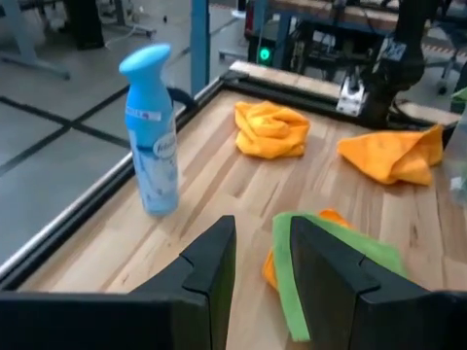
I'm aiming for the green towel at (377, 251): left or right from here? Right.
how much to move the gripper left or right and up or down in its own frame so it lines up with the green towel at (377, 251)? Right: 0.170 metres, down: 0.174 metres.
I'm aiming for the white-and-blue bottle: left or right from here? Left.
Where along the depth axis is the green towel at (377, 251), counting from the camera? 0.408 metres.
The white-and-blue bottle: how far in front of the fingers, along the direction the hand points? 0.272 metres.
